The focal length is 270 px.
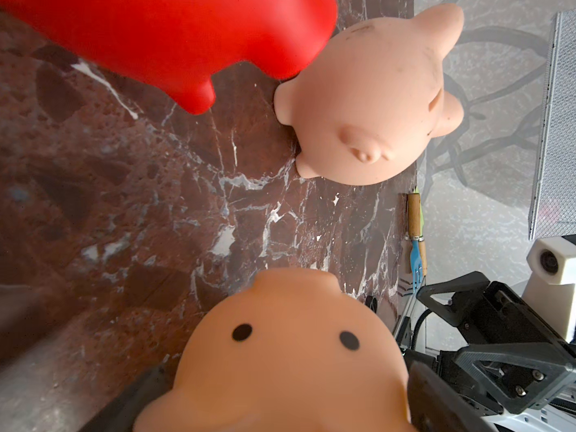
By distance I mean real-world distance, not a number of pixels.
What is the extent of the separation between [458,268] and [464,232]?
98 mm

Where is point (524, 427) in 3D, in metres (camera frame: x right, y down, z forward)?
(0.350, 0.294, 0.401)

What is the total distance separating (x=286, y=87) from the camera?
198mm

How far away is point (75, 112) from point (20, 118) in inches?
0.65

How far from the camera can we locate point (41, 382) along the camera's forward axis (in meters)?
0.099

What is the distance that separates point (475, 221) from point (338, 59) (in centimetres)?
65.1

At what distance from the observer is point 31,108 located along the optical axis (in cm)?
9.5

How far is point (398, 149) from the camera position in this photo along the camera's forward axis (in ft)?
0.561

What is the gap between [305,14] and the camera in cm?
7.2

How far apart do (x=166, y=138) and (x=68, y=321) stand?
0.085 meters

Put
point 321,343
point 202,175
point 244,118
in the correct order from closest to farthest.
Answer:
point 321,343, point 202,175, point 244,118

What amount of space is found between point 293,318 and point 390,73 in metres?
0.137

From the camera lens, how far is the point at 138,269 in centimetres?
12.7

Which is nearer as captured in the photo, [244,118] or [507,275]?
[244,118]

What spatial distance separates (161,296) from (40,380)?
0.050 metres

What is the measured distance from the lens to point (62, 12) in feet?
0.204

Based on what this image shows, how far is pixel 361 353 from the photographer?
9.1 cm

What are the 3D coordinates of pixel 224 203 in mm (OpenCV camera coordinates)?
(-39, -7, 168)

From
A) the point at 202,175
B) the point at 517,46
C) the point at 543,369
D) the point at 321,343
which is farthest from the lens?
the point at 517,46

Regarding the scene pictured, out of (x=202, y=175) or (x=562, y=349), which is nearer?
(x=202, y=175)

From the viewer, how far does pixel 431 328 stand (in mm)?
821

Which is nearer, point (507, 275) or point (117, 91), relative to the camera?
point (117, 91)

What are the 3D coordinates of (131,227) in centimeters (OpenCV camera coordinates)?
(-7.1, 0.5, 12.4)
